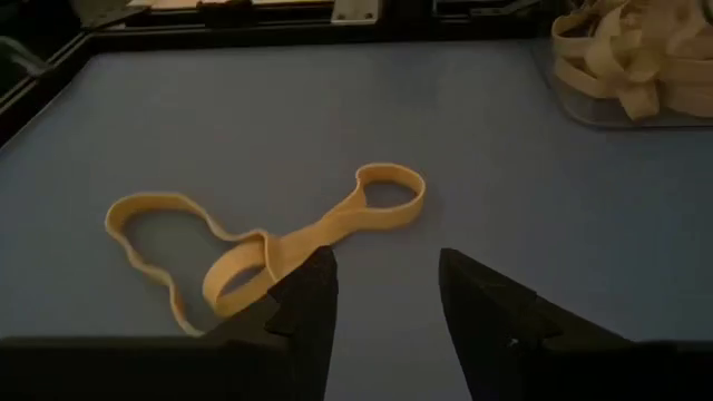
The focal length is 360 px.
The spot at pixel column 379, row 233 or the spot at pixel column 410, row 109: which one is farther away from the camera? The spot at pixel column 410, row 109
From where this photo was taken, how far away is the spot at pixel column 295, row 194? Approx. 25.7 centimetres
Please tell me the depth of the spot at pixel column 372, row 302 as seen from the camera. Approx. 20.2 centimetres
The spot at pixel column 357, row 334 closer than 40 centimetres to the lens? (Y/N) Y
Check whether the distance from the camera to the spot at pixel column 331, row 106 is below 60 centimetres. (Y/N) Y
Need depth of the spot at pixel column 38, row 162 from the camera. Approx. 29.9 centimetres
